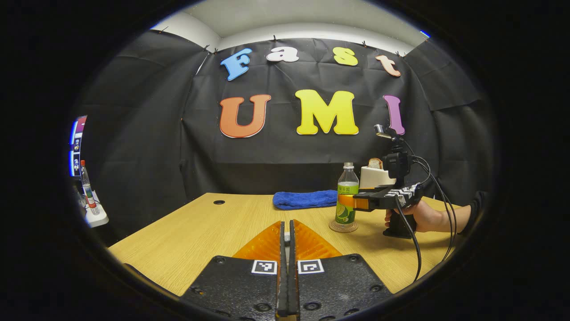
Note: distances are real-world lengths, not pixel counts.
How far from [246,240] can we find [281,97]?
78.0 centimetres

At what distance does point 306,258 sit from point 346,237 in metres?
0.294

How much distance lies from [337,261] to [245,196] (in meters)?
0.662

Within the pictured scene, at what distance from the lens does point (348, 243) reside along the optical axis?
0.881 ft

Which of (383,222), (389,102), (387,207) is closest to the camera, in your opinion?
(387,207)

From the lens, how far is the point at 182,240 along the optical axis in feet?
0.790

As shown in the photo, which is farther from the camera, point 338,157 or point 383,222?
point 338,157

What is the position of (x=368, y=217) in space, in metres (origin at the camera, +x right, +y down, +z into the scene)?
(0.277, 0.208, 0.384)

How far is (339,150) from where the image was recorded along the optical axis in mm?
704

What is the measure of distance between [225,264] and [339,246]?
29.8cm

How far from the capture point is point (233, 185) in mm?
730

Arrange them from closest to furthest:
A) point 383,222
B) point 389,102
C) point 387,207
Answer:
point 387,207 < point 383,222 < point 389,102

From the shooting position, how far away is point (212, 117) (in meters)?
0.741

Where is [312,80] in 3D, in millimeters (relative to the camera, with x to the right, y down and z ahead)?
(169, -565, 715)

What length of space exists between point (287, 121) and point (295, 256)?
2.380 ft

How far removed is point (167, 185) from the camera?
0.588m

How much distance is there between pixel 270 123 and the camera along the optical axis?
73.3 centimetres

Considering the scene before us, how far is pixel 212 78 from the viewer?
0.750 metres

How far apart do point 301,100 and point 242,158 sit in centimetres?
48.1

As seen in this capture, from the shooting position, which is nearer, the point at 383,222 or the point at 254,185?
the point at 383,222

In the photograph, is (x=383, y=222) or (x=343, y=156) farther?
(x=343, y=156)

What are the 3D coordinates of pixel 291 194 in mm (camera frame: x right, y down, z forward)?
(28, 163, 629)

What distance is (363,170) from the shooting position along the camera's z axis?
642 mm
